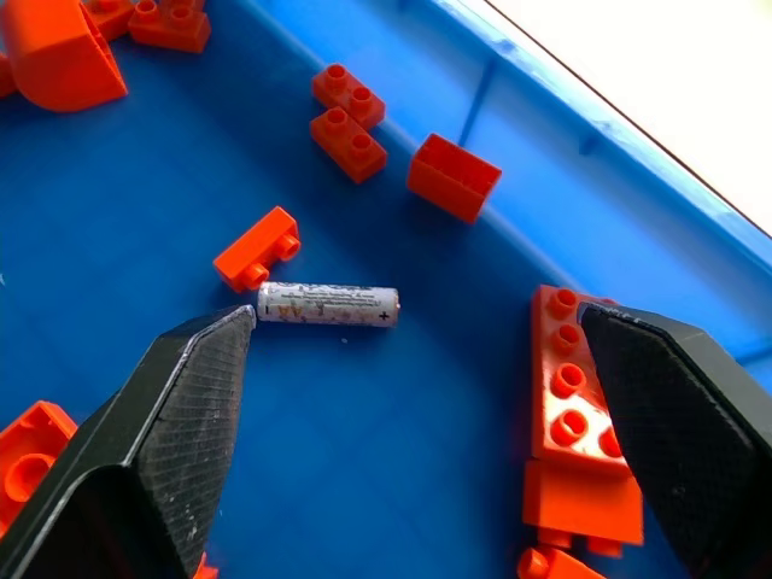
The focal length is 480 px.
open gripper how much for the small orange brick in centimeters? Answer: 1.4 cm
how long the small orange brick is in centimeters? Answer: 3.1 cm
What depth would a depth sensor at the camera report for the small orange brick in centimeters? Answer: 15.9 cm
